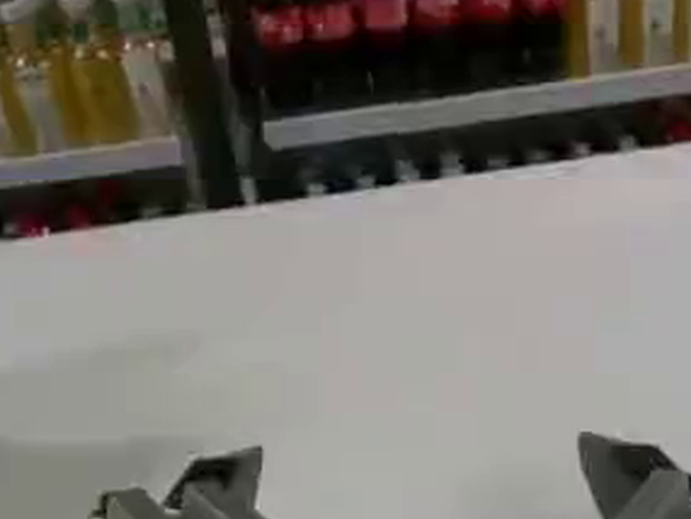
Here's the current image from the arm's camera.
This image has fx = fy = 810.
Query: whats closer to the camera pixel x=478, y=437 or pixel x=461, y=294
Result: pixel x=478, y=437
Query: what depth is pixel x=6, y=204 at
Use millimeters. Leave out the unit.
Result: 1373
Query: In this picture, how far from the camera is pixel x=127, y=20, in millimeters? Leave out the unit.
Result: 1101
Query: Report the depth difference of pixel x=570, y=158 with respect to pixel x=631, y=270. Use millimeters. Leave out the unit.
Result: 801
Query: How far off is pixel x=214, y=122 from whoever took this picture, in millimeters? Leave out the unit.
Result: 1034
